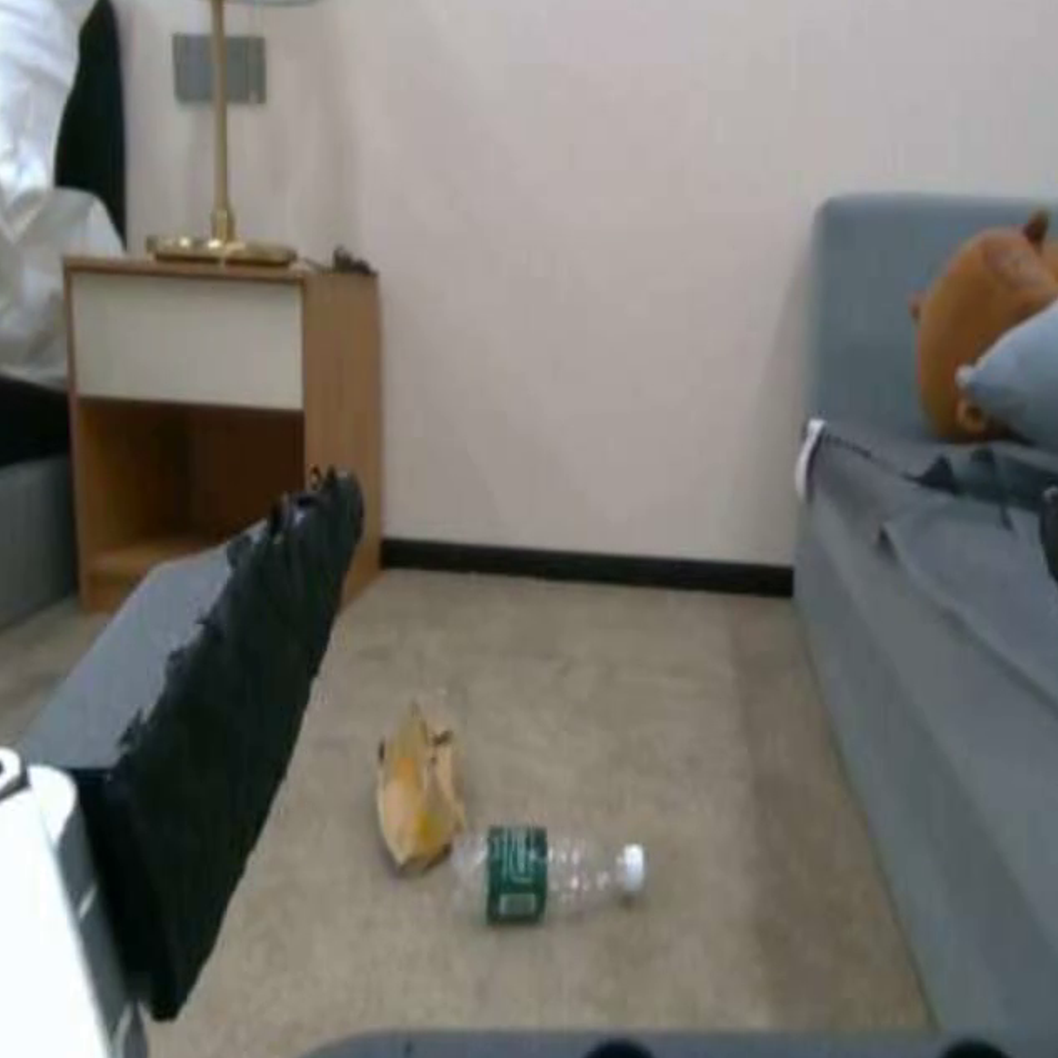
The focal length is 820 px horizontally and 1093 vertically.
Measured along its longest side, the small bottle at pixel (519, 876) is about 19.3 centimeters.
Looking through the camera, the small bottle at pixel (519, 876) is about 74.3 centimeters away.
